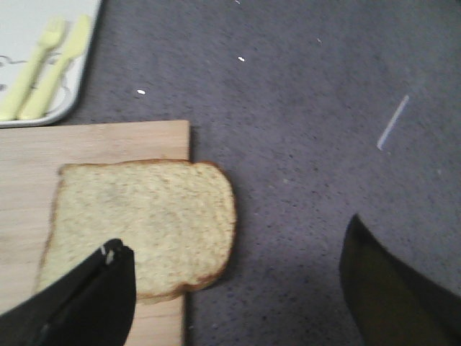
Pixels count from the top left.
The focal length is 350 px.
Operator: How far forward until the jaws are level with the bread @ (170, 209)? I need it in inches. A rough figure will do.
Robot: 6 in
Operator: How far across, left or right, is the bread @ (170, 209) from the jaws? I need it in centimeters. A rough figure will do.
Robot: 5 cm left
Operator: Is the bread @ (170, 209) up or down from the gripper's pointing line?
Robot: down
